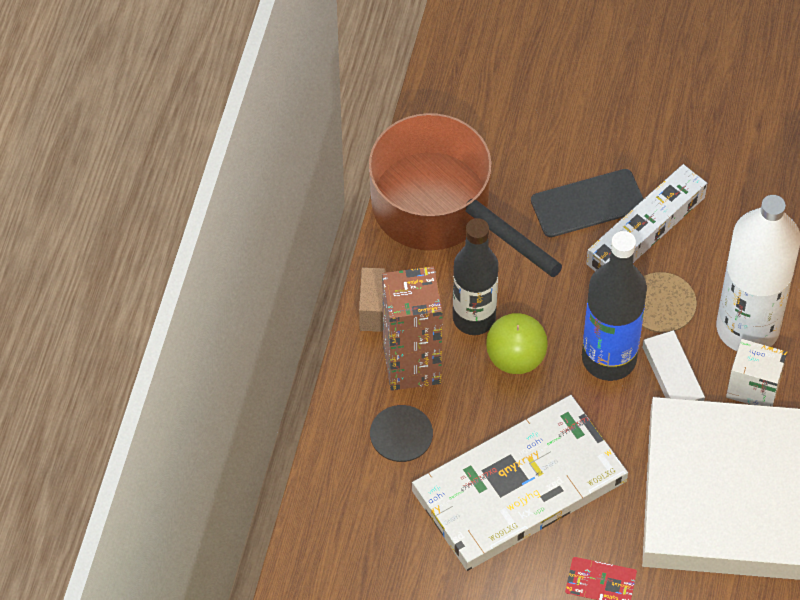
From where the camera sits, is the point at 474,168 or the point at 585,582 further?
the point at 474,168

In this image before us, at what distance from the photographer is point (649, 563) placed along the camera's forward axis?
364.0 cm

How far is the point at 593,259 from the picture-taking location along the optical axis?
3.859m

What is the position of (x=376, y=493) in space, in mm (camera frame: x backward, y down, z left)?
(-3707, 258, 31)

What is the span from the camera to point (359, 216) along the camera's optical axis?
16.237 feet

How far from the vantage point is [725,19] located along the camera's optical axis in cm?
409.8

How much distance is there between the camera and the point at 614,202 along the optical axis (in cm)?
392.8

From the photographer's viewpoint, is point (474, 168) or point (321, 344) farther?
point (321, 344)

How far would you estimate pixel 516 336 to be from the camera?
3741mm

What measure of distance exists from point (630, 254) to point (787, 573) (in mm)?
470

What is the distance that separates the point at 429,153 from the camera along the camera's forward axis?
13.045 feet

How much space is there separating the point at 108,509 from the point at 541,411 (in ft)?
2.002

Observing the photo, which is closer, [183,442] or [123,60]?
[183,442]

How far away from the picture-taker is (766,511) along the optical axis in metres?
3.641

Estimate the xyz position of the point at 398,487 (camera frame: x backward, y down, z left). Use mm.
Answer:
(-3711, 250, 2)

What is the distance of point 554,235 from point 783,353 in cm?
38.3

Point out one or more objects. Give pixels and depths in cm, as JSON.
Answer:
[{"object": "bottle", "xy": [614, 313], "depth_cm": 363.5}]

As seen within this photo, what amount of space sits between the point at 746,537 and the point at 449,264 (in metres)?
0.587
